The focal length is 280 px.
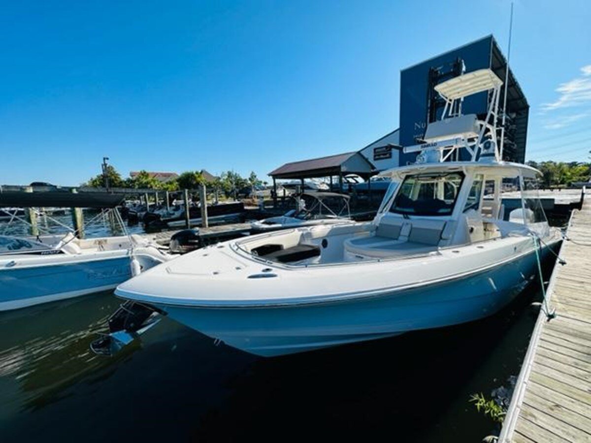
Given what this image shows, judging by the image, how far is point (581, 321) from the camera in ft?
10.8

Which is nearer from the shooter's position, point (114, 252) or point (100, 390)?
point (100, 390)

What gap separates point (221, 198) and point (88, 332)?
44100 mm

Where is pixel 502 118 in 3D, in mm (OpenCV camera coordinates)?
(4412, -2203, 6020)

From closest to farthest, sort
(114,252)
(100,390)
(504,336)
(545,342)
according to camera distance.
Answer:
(545,342)
(100,390)
(504,336)
(114,252)

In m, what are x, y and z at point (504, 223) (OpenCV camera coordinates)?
(3.60, 0.04, 4.87)

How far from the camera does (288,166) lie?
24.5 metres

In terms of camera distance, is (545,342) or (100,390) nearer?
(545,342)

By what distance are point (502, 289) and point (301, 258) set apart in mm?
3019

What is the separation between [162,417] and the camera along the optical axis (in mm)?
3033

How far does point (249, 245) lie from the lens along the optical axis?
4.40 m

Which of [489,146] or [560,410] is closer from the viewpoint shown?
[560,410]

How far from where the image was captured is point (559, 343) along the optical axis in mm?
2922

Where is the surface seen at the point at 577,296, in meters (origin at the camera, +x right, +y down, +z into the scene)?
(3.94, 1.05, 3.93)

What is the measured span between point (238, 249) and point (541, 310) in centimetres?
397

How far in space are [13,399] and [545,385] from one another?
5.72m

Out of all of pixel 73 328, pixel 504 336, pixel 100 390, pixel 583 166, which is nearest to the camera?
pixel 100 390

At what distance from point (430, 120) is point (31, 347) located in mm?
10506

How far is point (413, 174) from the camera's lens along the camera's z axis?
5.09 metres

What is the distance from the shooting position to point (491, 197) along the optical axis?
607 centimetres

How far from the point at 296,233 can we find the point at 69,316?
4836mm

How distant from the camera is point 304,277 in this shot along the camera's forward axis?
2846 millimetres

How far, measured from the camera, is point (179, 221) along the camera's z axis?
19.1m
